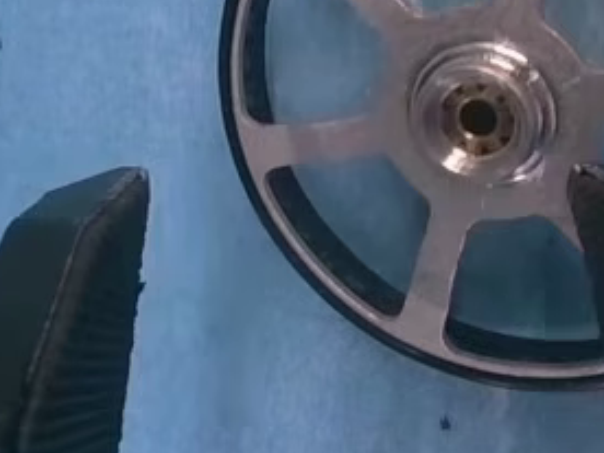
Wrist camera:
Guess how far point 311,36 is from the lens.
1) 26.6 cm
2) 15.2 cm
2
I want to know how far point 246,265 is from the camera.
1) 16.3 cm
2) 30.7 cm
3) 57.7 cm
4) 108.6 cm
1
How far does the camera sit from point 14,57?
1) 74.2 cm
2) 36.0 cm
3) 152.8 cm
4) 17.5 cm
4
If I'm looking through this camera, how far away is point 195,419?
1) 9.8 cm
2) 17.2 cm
2
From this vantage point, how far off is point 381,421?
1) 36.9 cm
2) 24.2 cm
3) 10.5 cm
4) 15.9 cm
4
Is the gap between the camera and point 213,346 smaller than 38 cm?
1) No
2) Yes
2
